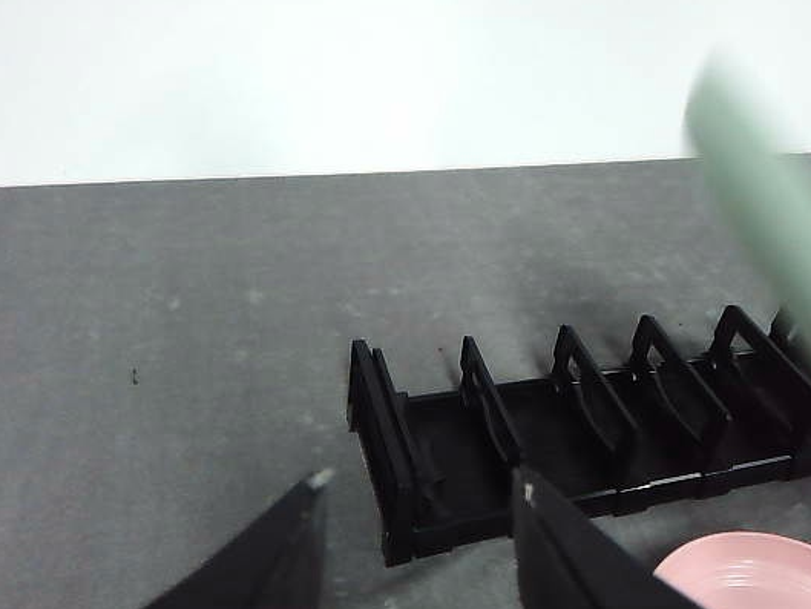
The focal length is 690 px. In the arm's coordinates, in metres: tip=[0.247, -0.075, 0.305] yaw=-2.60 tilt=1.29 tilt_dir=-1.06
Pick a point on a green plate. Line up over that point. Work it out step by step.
Green plate: at (793, 249)
Spot straight below the gripper: below the picture
Gap right in the picture: about 0.153 m
Gap up in the picture: about 0.163 m
Picture right, in the arm's axes = (cos(yaw), sin(yaw)) = (cos(-2.60), sin(-2.60)) = (-0.857, -0.516)
Picture up, in the arm's axes = (-sin(yaw), cos(yaw)) = (0.516, -0.857)
Move = gap right * picture right + gap up * picture up = 0.153 * (-0.857, -0.516) + 0.163 * (0.516, -0.857) = (-0.047, -0.219) m
Goal = tip + move = (0.247, -0.075) + (-0.047, -0.219) = (0.200, -0.294) m
Distance to move = sqrt((-0.047)^2 + (-0.219)^2) = 0.224 m
Already lined up (within 0.02 m)? 0.224 >= 0.02, so no
